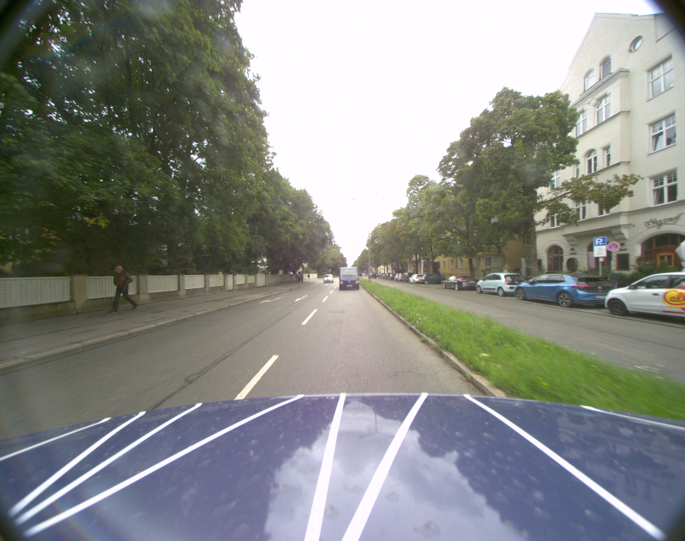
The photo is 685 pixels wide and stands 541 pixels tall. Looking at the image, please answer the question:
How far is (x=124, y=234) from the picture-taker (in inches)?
468

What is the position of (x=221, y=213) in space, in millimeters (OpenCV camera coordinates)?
(-5775, -2804, 11364)

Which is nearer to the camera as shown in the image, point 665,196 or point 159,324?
point 159,324

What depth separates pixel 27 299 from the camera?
7.91m

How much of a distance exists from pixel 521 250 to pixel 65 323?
4488cm

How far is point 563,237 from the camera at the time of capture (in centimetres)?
2189

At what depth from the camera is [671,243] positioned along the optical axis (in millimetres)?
17564

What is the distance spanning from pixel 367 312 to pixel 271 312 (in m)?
4.37

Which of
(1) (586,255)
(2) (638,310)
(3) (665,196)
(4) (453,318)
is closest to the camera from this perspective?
(4) (453,318)

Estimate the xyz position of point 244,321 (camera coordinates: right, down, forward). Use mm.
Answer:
(-3727, 1796, 8993)

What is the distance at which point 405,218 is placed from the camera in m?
37.3

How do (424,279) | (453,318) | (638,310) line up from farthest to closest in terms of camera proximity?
(424,279)
(638,310)
(453,318)

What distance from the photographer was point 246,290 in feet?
77.1

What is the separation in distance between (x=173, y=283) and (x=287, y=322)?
33.9 ft

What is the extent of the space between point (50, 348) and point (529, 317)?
14469mm

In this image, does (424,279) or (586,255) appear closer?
(586,255)

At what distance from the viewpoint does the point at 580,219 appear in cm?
2000

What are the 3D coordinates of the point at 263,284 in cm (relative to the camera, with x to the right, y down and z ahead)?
(-989, 136, 2975)

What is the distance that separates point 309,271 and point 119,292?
5560 centimetres

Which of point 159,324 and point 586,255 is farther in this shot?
point 586,255

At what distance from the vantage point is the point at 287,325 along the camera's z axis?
26.3 ft

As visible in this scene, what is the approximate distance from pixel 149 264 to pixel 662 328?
808 inches

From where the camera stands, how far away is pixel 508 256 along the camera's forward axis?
35.2 meters
